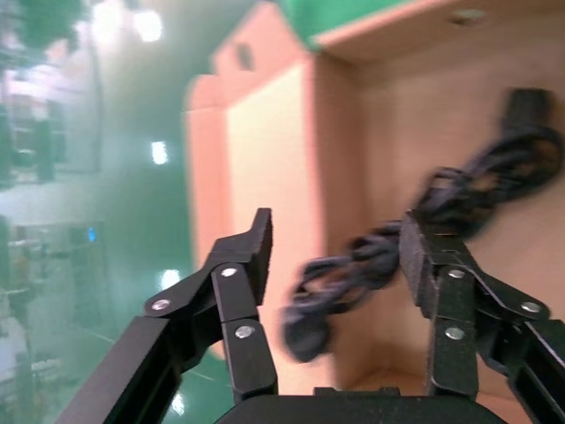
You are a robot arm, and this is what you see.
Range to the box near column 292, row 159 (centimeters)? 32.3 cm.
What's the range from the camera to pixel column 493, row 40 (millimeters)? 227 mm.
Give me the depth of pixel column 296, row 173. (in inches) 12.6 in.
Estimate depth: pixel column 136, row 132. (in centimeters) 51.0 cm.
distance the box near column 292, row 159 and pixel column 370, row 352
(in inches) 6.5 in.
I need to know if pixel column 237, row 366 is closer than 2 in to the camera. No.
